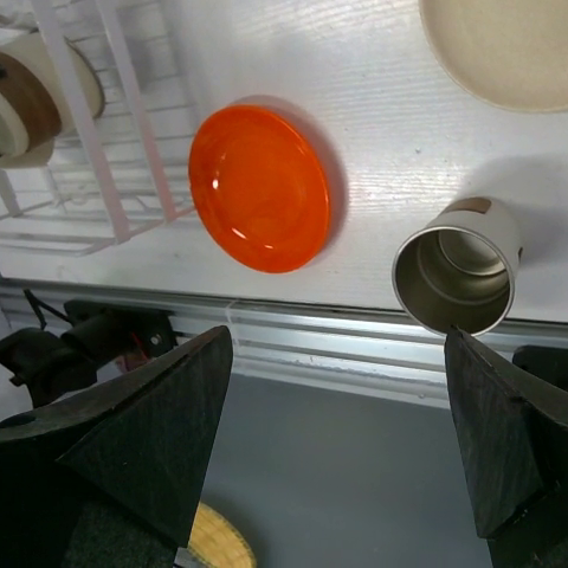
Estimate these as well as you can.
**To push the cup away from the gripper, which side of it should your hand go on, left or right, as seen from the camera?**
left

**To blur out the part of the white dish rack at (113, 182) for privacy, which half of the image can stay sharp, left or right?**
right

